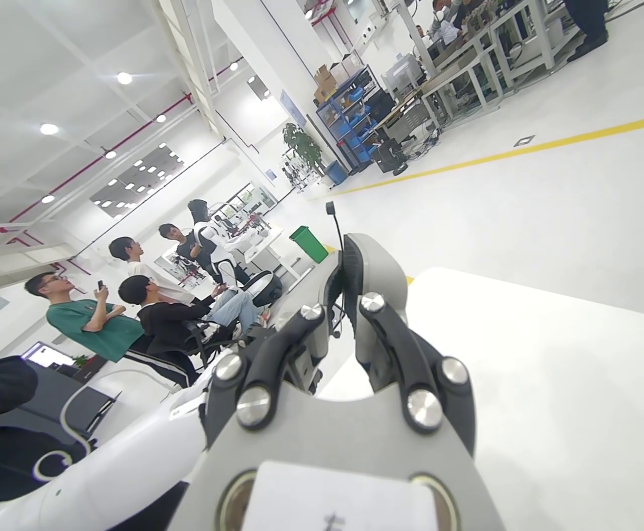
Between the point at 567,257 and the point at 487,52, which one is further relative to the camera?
the point at 487,52

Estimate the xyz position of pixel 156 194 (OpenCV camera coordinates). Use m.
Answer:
(-4.555, -1.333, 5.525)

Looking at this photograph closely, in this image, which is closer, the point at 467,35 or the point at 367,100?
the point at 467,35

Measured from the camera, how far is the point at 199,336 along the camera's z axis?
2020 millimetres

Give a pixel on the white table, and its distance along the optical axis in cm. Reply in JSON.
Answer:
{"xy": [528, 341], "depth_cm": 32.0}

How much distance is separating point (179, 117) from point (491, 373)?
7.581m

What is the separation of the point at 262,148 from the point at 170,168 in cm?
231.4

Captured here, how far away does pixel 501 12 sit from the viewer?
2594 mm

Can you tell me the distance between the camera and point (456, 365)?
0.226ft

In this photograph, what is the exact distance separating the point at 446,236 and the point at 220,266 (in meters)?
2.473

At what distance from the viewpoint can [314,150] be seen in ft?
17.301

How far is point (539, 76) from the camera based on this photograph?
8.694 feet

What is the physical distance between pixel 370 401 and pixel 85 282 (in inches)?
300.51

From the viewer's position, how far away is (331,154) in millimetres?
5175

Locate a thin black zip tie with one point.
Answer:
[336, 227]

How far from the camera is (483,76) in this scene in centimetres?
303.6

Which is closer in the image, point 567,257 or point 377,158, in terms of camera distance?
point 567,257

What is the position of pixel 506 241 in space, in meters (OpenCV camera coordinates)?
(0.976, -0.040, 1.322)

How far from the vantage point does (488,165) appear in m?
2.037
